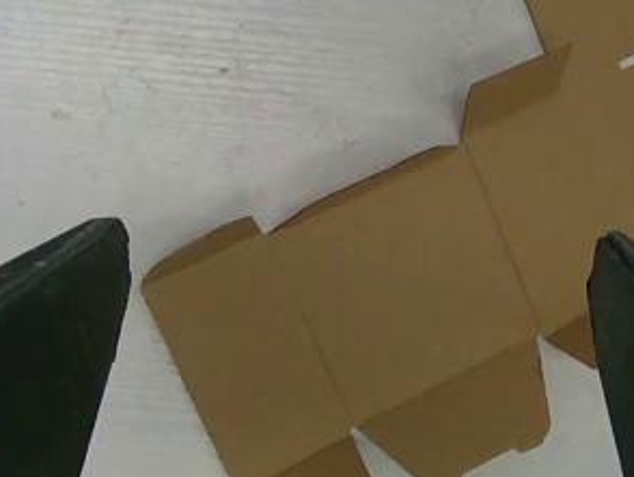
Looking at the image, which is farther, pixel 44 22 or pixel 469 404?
pixel 469 404

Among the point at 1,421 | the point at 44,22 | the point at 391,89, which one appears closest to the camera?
the point at 1,421

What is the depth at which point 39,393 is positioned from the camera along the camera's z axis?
120mm

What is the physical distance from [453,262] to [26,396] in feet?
1.01

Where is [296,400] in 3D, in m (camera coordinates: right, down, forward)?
(-0.009, 0.074, 0.402)

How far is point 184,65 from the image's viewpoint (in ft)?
1.25

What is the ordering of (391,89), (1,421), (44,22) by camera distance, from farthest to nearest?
(391,89) > (44,22) > (1,421)

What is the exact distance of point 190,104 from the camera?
38.4 centimetres

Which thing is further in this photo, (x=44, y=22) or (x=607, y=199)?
(x=607, y=199)

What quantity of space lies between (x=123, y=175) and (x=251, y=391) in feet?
0.37

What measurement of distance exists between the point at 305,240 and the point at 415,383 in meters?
0.09

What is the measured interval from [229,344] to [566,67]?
208 mm

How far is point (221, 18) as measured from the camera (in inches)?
15.03

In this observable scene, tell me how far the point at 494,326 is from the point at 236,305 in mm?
125

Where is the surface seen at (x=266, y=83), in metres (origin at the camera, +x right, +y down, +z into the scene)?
(-0.023, -0.071, 0.388)

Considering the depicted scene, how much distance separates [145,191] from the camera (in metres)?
0.39

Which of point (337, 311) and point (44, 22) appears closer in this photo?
point (44, 22)

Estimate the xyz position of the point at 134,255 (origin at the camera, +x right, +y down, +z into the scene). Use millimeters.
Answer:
(-80, 7, 388)

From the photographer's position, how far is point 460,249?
0.41 metres

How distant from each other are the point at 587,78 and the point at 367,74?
0.11 m

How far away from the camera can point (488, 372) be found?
1.345 ft

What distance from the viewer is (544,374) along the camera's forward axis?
423 mm

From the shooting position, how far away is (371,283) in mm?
402
